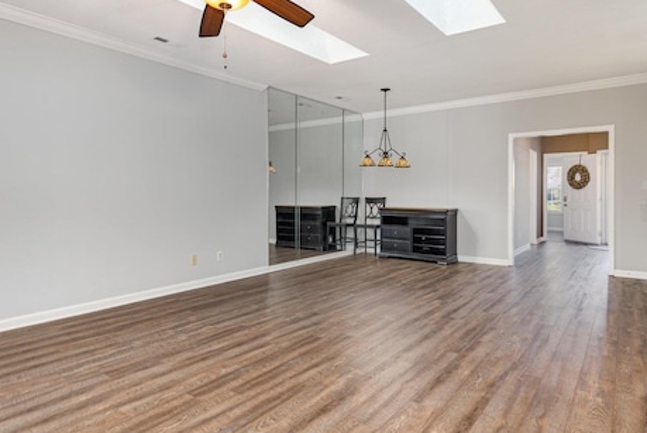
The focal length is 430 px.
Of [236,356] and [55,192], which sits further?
[55,192]

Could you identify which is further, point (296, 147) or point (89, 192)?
point (296, 147)

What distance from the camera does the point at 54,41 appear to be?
3.73 m

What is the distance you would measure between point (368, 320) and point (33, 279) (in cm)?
298

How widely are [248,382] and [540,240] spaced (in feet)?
31.2

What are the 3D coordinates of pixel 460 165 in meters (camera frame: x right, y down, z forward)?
(2.24, -0.85, 7.24)

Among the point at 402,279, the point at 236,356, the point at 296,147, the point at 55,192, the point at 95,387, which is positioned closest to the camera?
the point at 95,387

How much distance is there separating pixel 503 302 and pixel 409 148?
3.73 m

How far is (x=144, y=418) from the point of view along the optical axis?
2240 millimetres

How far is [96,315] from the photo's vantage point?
399 centimetres

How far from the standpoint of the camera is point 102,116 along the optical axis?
4.12m

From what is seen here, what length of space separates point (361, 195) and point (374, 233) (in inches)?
33.3

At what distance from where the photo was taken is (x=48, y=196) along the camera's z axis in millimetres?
3740

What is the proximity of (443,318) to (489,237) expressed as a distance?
134 inches

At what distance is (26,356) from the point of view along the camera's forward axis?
9.88 ft

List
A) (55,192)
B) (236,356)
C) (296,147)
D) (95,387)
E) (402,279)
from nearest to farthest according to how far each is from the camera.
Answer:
(95,387) → (236,356) → (55,192) → (402,279) → (296,147)

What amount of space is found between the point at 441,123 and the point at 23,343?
6.46 m

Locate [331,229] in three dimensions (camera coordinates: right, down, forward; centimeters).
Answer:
(13, 21, 761)

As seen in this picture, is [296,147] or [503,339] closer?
[503,339]

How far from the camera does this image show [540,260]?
298 inches

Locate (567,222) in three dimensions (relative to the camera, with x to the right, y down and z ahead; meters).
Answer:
(5.74, 0.11, 10.56)

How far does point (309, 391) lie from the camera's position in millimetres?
2574

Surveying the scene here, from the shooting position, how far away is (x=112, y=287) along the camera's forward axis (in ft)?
14.0
